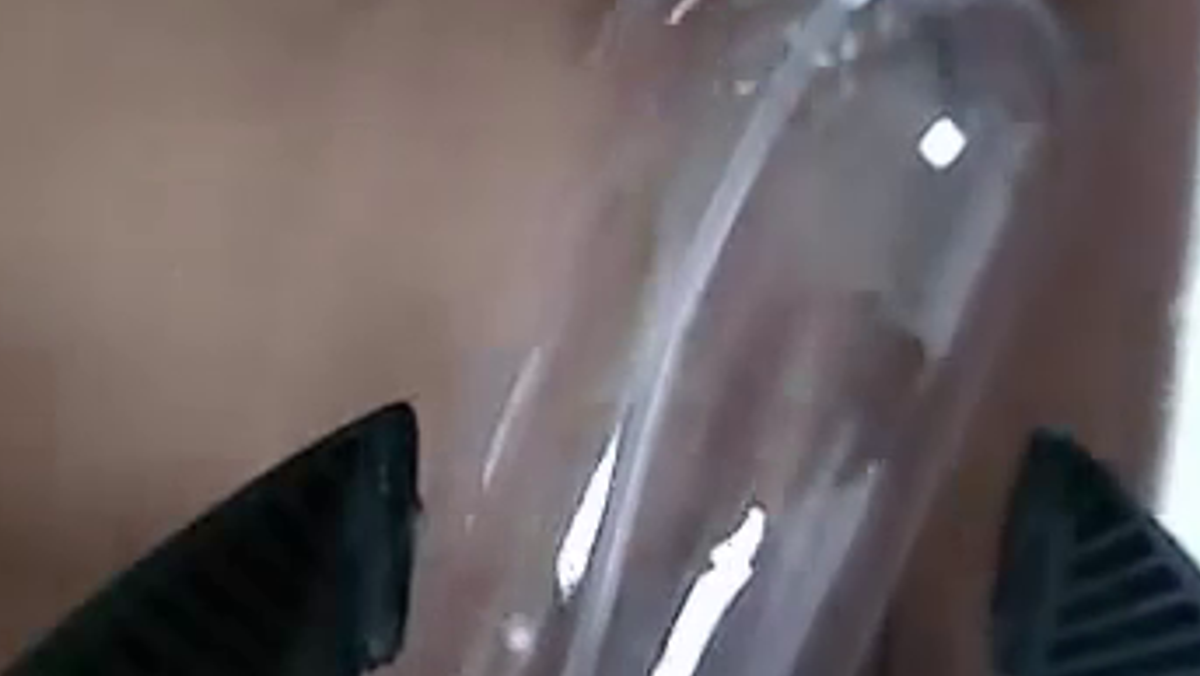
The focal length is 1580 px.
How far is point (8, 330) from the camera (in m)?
0.178
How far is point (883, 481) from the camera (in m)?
0.181
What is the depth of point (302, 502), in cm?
12.1
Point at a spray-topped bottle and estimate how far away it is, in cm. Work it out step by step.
Location: (669, 534)
Opposite edges: (611, 115), (1018, 277)
Size in pixels = √((1018 − 611)² + (277 − 115)²) = 438 px
True size ≈ 4.9 cm
Distance from the camera = focal length × true size / size in pixels = 1580 × 4.9 / 438 = 17.7 cm
